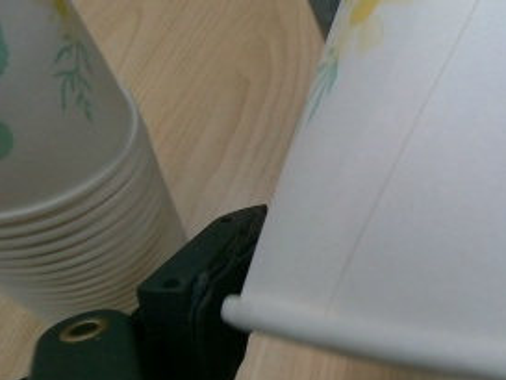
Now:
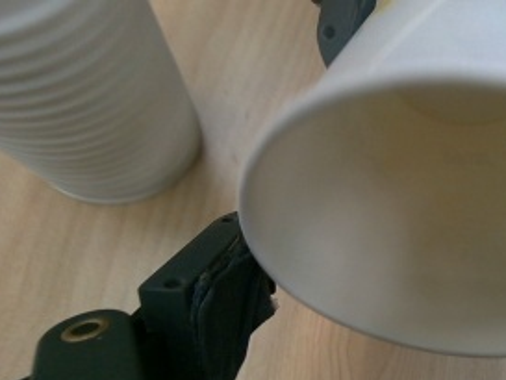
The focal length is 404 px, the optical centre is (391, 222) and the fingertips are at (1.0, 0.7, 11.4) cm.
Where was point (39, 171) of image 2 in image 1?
[38, 312]
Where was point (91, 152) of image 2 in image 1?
[92, 295]
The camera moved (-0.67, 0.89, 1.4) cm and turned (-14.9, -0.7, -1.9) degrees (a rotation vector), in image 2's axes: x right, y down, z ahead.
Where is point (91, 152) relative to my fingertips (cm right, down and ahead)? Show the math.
Match in image 1: (92, 295)
Lens distortion: small, but the shift is too small to rely on once the turn is undone
Depth ≈ 14.4 cm
Right of the camera = (x - centre x) · depth / focal length = (91 - 391) · 14.4 / 404 = -10.7 cm
Down from the camera = (y - centre y) · depth / focal length = (152 - 222) · 14.4 / 404 = -2.5 cm
Offset = (right, down, depth) - fingertips = (-10.7, -2.5, 14.4) - (1.0, 0.7, 11.4) = (-11.7, -3.2, 3.0) cm
Between the fingers? no
